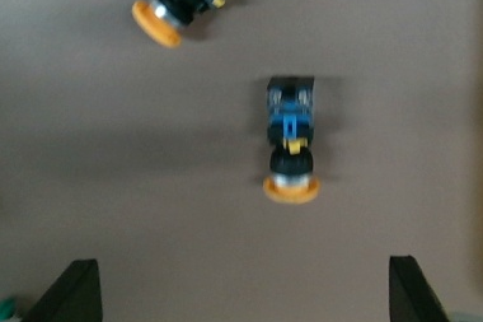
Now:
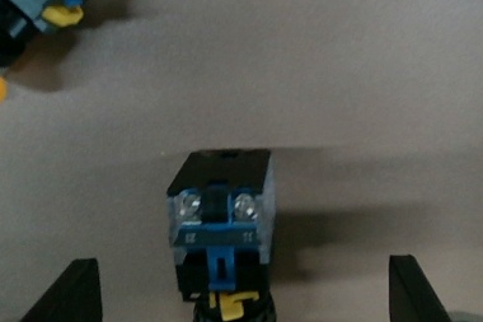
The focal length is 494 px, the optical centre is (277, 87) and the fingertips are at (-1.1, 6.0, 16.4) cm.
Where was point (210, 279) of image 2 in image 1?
[284, 134]
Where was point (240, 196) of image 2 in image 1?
[301, 91]
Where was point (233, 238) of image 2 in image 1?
[297, 112]
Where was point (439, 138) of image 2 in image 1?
[400, 73]
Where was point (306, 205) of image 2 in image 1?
[330, 109]
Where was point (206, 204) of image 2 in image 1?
[284, 95]
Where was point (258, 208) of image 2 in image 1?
[309, 99]
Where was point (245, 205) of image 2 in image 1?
[303, 97]
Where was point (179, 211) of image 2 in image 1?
[272, 98]
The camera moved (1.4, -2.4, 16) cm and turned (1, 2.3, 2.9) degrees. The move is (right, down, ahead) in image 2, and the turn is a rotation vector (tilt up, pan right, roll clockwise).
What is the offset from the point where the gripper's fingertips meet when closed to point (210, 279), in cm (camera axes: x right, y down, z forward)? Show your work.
Match in image 1: (284, 134)
Lens distortion: small
Without the rotation = (284, 134) rotated by (-1, -2.3, -2.9) degrees = (267, 143)
Shift in y = 143 − 279 = -136 px
Pixels from centre = 143 − 87 = 56 px
Depth = (focal length × move down − pixels from centre × move ahead) ÷ shift = (494 × (-2.4) − 56 × 16) ÷ (-136) = (-1185.6 − 896) ÷ (-136) = -2081.6 ÷ (-136) = 15.3 cm
Right of the camera = (x − centre x) × depth ÷ focal length = (210 − 277) × 15.3 ÷ 494 = -2.1 cm
Down from the camera = (y − centre y) × depth ÷ focal length = (279 − 87) × 15.3 ÷ 494 = 5.9 cm
Offset = (right, down, depth) − fingertips = (-2.1, 5.9, 15.3) − (-1.1, 6.0, 16.4) = (-1.0, -0.1, -1.1) cm
Between the fingers? yes
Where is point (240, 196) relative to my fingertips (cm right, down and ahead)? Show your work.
Match in image 1: (301, 91)
Lens distortion: small
Without the rotation = (301, 91) rotated by (-1, -2.3, -2.9) degrees = (282, 99)
Shift in y = 99 − 196 = -97 px
Pixels from centre = 99 − 87 = 12 px
Depth = (focal length × move down − pixels from centre × move ahead) ÷ shift = (494 × (-2.4) − 12 × 16) ÷ (-97) = (-1185.6 − 192) ÷ (-97) = -1377.6 ÷ (-97) = 14.2 cm
Right of the camera = (x − centre x) × depth ÷ focal length = (240 − 277) × 14.2 ÷ 494 = -1.1 cm
Down from the camera = (y − centre y) × depth ÷ focal length = (196 − 87) × 14.2 ÷ 494 = 3.1 cm
Offset = (right, down, depth) − fingertips = (-1.1, 3.1, 14.2) − (-1.1, 6.0, 16.4) = (0.0, -2.9, -2.2) cm
Between the fingers? no
